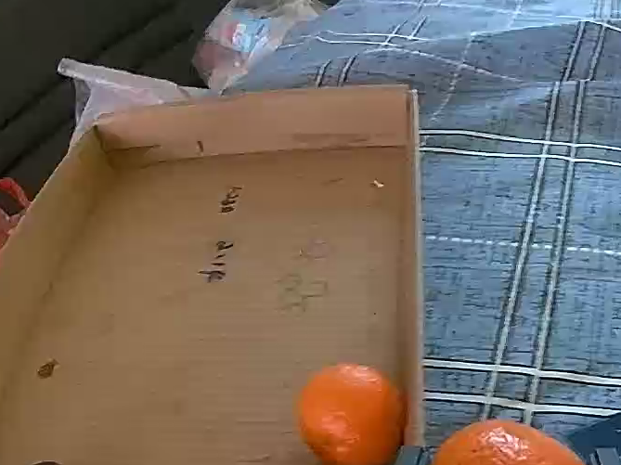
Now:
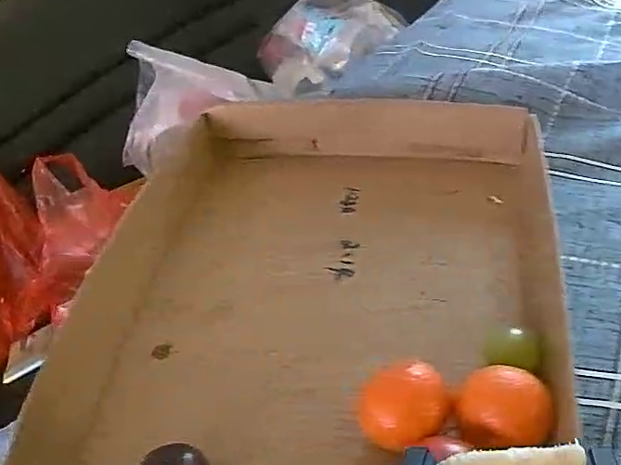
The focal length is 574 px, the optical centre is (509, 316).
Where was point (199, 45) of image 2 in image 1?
[136, 56]
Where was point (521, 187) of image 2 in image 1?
[404, 170]
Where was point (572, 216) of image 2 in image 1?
[459, 194]
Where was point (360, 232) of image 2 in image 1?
[238, 231]
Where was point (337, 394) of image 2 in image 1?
[200, 403]
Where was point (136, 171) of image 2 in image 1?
hidden
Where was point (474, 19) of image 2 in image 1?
[382, 2]
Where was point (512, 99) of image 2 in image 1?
[403, 78]
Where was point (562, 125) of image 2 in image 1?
[460, 100]
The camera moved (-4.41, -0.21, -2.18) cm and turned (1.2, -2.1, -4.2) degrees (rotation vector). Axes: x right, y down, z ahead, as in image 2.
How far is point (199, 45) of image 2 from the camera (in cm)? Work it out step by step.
Same point in image 1: (136, 56)
Lens distortion: too large to triangulate
Depth ~ 87.3 cm
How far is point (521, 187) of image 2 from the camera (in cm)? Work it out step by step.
Same point in image 1: (404, 170)
Lens distortion: small
With the camera's turn undone = (404, 170) rotated by (-1.2, 2.1, 4.2) degrees = (436, 177)
Shift in x = 436 - 521 = -85 px
Pixels from centre = 436 - 509 = -73 px
Depth = (focal length * move right - pixels from centre * move ahead) / shift = (574 * (-4.41) - (-73) * (-2.18)) / (-85) = (-2531.34 - 159.14) / (-85) = -2690.48 / (-85) = 31.7 cm
